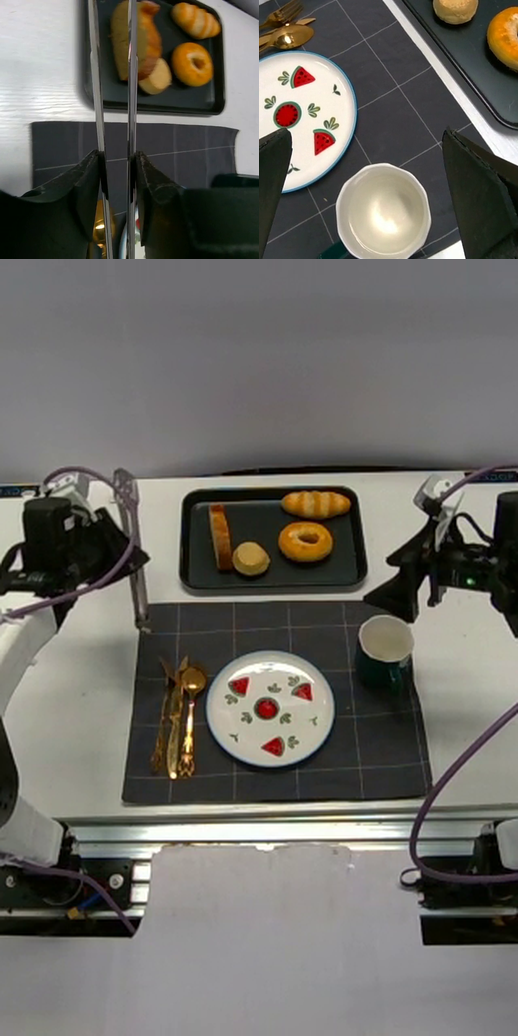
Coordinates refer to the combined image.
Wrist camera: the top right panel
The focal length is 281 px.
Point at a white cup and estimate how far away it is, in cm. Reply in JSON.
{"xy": [383, 214], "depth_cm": 27.3}
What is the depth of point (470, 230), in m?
0.107
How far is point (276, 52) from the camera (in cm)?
44.7
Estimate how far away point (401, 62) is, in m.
0.414
